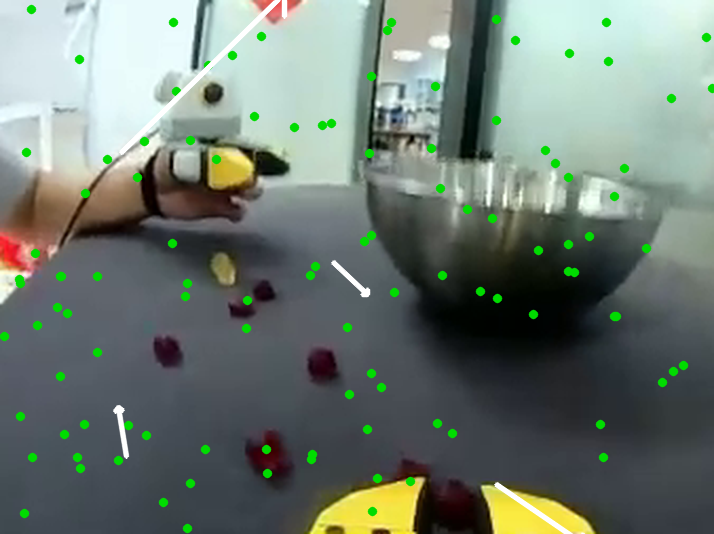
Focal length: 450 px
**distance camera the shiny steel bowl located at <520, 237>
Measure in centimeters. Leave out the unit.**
20

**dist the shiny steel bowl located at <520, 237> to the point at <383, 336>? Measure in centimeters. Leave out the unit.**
10

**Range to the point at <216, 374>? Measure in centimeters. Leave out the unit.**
21

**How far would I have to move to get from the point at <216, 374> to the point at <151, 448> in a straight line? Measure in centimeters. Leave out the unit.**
6

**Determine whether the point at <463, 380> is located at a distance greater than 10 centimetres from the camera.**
yes

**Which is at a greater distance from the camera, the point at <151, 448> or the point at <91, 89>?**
point at <91, 89>

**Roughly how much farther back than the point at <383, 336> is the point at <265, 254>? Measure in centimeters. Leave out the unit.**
14

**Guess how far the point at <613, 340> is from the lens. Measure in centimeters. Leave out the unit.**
25

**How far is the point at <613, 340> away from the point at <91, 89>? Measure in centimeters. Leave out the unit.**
220

